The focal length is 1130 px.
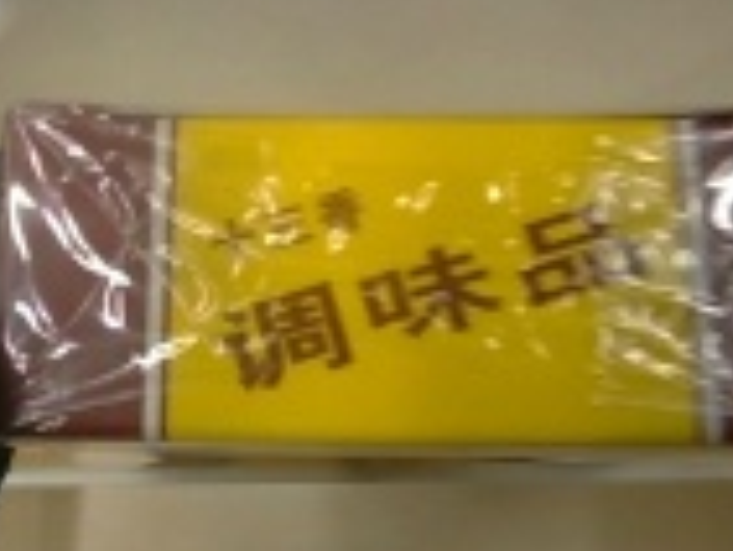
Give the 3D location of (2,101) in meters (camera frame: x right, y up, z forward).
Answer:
(-0.054, 0.026, 0.162)

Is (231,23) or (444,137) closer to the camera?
(444,137)

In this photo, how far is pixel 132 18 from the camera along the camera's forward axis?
0.492 feet

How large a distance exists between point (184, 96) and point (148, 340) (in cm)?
11.2

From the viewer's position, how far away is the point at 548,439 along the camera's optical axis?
2.49 inches

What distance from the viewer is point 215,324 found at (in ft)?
0.20

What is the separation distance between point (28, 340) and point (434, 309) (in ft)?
0.07

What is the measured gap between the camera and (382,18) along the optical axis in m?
0.15

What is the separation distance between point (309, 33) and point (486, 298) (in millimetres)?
99

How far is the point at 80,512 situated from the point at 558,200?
0.15 m

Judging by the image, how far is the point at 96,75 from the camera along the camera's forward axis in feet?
0.53

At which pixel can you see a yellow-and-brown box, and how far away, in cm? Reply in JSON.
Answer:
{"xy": [428, 272], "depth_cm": 6.4}

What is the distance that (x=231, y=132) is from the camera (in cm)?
6.4

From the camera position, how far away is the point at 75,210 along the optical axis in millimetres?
63

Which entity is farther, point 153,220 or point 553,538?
point 553,538

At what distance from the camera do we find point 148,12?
148 millimetres

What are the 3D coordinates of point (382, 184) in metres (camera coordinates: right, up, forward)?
(0.001, 0.005, 0.064)
